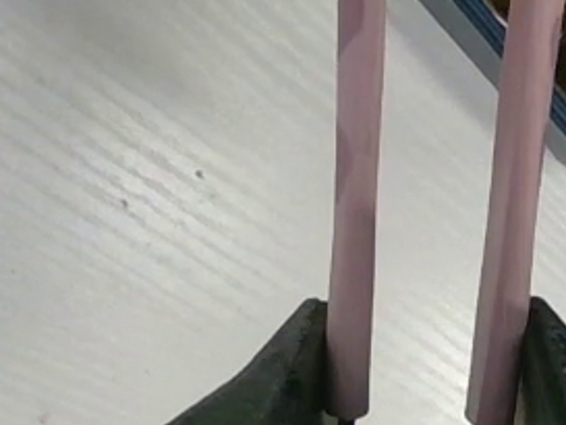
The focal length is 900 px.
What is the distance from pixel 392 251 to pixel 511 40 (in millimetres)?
149

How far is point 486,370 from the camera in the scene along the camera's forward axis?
0.400 feet

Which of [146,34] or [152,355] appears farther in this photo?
[152,355]

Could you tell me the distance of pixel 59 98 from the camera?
0.23 metres

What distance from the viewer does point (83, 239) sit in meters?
0.24

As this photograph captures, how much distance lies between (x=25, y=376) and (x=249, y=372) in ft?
0.54

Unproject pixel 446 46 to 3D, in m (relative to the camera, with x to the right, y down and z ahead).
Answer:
(0.046, -0.046, 0.244)

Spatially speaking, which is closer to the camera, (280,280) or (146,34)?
(146,34)

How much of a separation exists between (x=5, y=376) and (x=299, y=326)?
15.4 centimetres

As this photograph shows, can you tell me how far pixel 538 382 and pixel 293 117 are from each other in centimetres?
14.9

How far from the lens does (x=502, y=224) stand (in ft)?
0.41

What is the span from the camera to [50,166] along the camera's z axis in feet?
0.77

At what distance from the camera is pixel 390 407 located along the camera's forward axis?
11.71 inches

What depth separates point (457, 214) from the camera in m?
0.27

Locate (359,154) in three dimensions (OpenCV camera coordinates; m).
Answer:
(0.011, -0.008, 0.123)

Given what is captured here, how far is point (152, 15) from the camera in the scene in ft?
0.73

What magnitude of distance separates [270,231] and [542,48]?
14.4 centimetres

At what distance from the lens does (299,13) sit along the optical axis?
0.757ft

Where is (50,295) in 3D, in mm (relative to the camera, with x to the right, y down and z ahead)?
(-60, 22, 251)

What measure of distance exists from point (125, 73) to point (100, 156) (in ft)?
0.07
